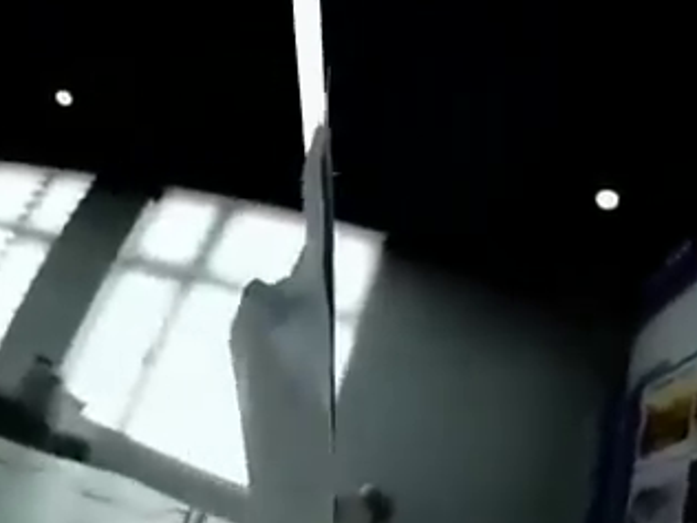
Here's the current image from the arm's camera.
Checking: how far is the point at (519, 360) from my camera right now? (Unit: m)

2.56 metres

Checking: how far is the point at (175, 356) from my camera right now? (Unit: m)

2.64 metres

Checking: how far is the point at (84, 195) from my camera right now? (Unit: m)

3.33 metres

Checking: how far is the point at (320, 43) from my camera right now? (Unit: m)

1.85 metres

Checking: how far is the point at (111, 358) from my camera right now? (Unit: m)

2.61 metres

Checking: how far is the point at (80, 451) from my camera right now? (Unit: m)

2.18 metres

